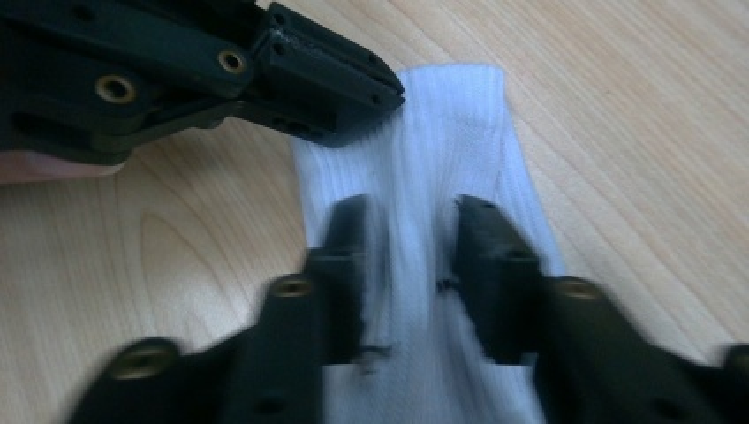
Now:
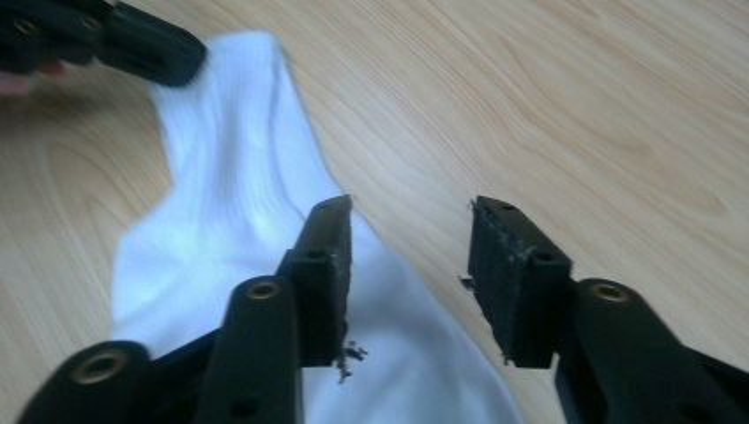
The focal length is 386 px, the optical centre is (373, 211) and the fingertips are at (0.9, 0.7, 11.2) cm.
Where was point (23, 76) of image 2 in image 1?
[108, 166]
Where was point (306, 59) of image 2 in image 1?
[540, 111]
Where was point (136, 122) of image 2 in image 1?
[265, 192]
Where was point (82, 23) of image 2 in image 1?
[218, 64]
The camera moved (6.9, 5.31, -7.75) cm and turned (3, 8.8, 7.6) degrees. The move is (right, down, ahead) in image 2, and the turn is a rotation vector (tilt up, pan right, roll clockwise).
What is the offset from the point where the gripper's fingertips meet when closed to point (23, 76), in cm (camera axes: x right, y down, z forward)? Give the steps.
In image 1: (108, 166)
Lens distortion: small
Without the rotation = (108, 166) rotated by (-3, -8.8, -7.6) degrees = (8, 226)
Parallax in y = 226 - 76 = 150 px
Pixels from centre = 226 - 211 = 15 px
Depth = (focal length × move down - pixels from centre × move ahead) / parallax = (386 × 5.31 - 15 × (-7.75)) / 150 = (2049.66 - (-116.25)) / 150 = 2165.91 / 150 = 14.4 cm
Right of the camera ≈ -13.2 cm
Down from the camera ≈ -5.1 cm
Offset = (right, down, depth) - fingertips = (-13.2, -5.1, 14.4) - (0.9, 0.7, 11.2) = (-14.1, -5.8, 3.2) cm
Between the fingers? no
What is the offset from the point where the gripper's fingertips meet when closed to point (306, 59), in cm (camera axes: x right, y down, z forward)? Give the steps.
In image 1: (540, 111)
Lens distortion: small
Without the rotation = (540, 111) rotated by (-3, -8.8, -7.6) degrees = (460, 121)
Parallax in x = 460 - 306 = 154 px
Pixels from centre = 460 - 373 = 87 px
Depth = (focal length × move right - pixels from centre × move ahead) / parallax = (386 × 6.9 - 87 × (-7.75)) / 154 = (2663.4 - (-674.25)) / 154 = 3337.65 / 154 = 21.7 cm
Right of the camera = (x - centre x) × depth / focal length = (306 - 373) × 21.7 / 386 = -3.8 cm
Down from the camera = (y - centre y) × depth / focal length = (59 - 211) × 21.7 / 386 = -8.5 cm
Offset = (right, down, depth) - fingertips = (-3.8, -8.5, 21.7) - (0.9, 0.7, 11.2) = (-4.7, -9.2, 10.5) cm
Between the fingers? no
